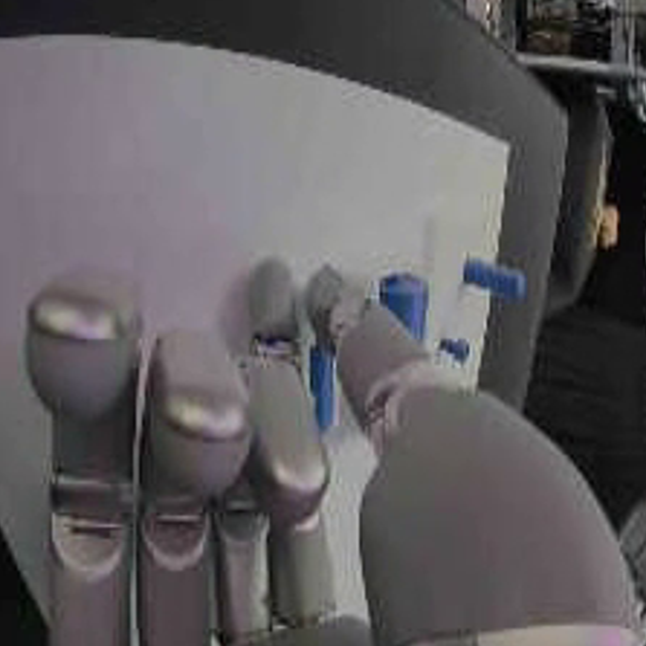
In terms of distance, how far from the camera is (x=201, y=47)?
4.25 inches

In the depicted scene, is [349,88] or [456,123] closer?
[349,88]

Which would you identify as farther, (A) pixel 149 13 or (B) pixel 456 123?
(B) pixel 456 123

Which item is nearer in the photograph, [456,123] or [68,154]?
[68,154]

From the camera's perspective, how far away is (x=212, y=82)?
4.45 inches

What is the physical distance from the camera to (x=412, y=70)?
19.4cm

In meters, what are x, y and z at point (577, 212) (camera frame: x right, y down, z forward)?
(0.919, -0.350, 1.232)

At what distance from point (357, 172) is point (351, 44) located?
46 millimetres

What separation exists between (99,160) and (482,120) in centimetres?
27.2

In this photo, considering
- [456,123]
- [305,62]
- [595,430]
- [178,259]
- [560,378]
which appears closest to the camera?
[178,259]

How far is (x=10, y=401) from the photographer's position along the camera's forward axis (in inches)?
3.21

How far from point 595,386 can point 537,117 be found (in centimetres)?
184.2

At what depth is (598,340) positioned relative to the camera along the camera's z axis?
219.3cm

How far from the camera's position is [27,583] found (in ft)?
0.294

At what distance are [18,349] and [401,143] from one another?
0.595 feet

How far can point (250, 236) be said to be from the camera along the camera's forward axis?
13.5cm

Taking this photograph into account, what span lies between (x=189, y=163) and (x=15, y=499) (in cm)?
9.4

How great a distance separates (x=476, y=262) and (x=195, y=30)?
0.224m

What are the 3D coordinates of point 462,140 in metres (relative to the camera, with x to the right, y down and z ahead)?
(0.094, -0.102, 0.249)

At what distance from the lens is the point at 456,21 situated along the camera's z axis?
0.219m

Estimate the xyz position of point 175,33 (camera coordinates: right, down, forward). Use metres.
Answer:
(-0.043, -0.070, 0.101)

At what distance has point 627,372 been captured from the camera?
6.159ft

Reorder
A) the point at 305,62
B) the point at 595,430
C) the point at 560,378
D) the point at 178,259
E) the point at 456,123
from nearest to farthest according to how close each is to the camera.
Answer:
the point at 178,259, the point at 305,62, the point at 456,123, the point at 595,430, the point at 560,378
